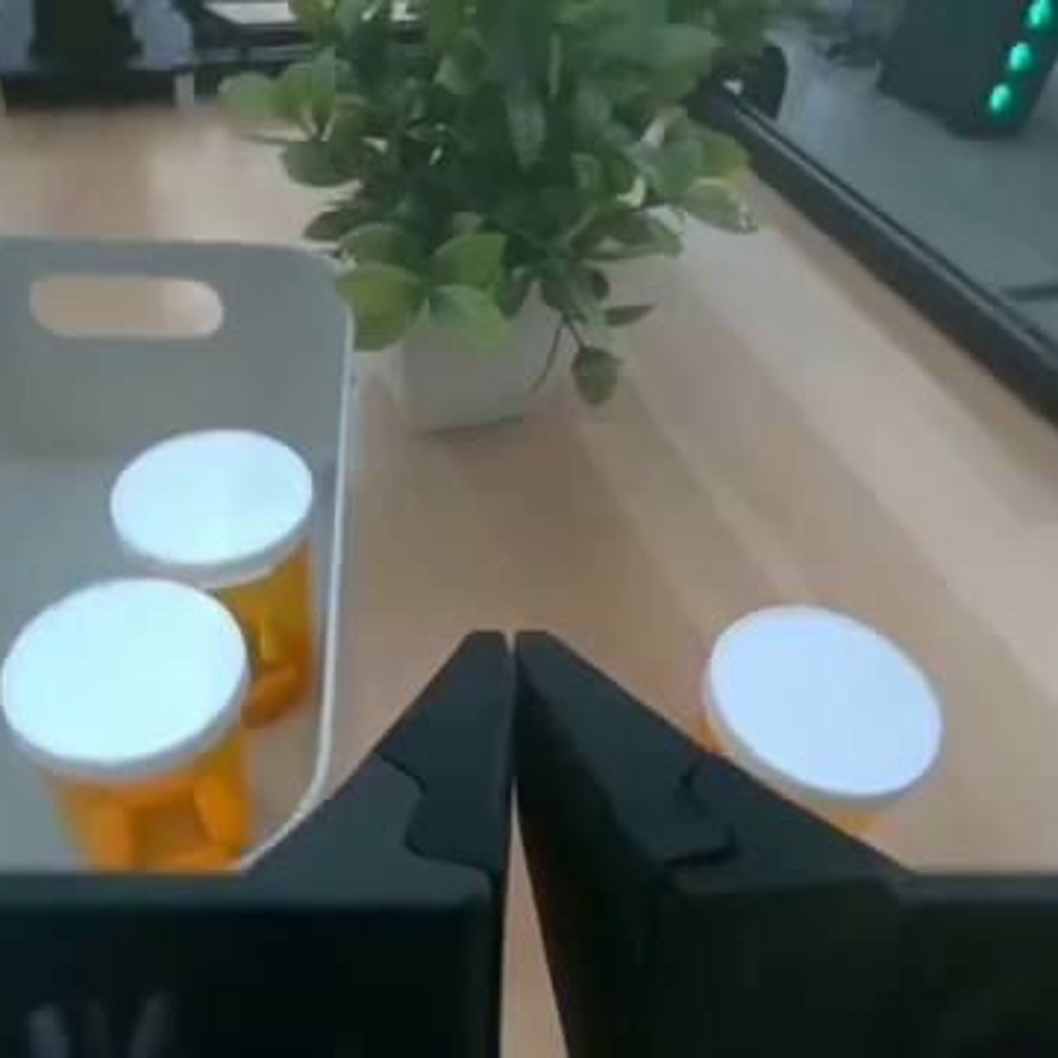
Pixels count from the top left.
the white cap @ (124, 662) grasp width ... 47 millimetres
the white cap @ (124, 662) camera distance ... 188 millimetres
